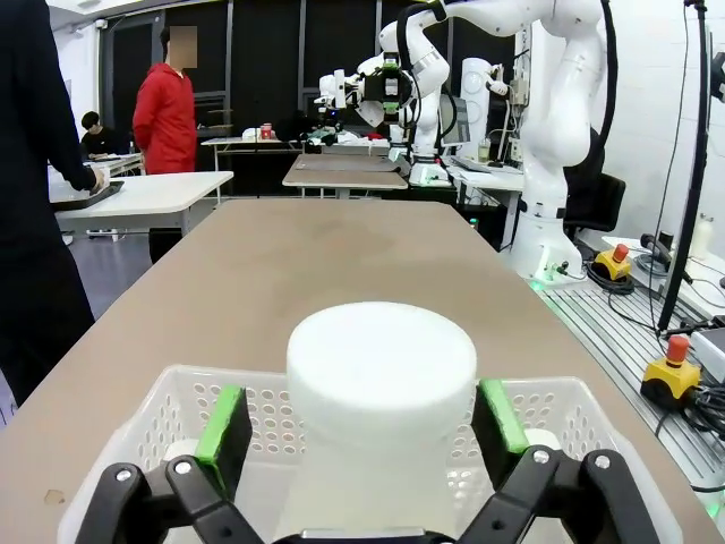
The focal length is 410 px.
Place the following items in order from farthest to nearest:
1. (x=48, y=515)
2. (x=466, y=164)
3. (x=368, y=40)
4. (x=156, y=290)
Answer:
(x=368, y=40)
(x=466, y=164)
(x=156, y=290)
(x=48, y=515)

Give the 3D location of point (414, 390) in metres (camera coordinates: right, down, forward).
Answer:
(0.012, 0.024, 0.087)

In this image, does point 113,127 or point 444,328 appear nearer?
point 444,328

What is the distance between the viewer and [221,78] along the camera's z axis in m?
4.008

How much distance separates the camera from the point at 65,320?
0.828 metres

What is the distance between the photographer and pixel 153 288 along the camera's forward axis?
52.9 centimetres

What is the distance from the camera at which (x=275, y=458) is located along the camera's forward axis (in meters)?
0.266

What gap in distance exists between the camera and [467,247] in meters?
0.735

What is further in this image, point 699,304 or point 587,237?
point 587,237

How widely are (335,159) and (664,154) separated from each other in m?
2.452

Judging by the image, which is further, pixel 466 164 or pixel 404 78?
pixel 466 164

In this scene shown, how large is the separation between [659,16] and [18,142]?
3767 millimetres

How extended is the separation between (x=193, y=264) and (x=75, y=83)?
506.2 centimetres

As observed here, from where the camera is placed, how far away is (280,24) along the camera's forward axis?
12.704 feet

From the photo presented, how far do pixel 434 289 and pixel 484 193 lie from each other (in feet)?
7.725

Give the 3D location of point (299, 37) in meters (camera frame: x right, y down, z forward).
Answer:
(-0.675, -2.676, 3.974)

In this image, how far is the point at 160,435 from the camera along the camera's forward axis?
219 mm

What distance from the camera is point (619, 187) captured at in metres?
2.245

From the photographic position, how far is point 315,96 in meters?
4.337

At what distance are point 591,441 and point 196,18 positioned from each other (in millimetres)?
4962

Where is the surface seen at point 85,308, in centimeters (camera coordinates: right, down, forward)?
(-71.4, 7.6, 89.7)

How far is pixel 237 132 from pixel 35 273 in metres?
4.009

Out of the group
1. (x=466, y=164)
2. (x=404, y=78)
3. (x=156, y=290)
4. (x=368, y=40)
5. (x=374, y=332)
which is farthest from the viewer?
(x=368, y=40)
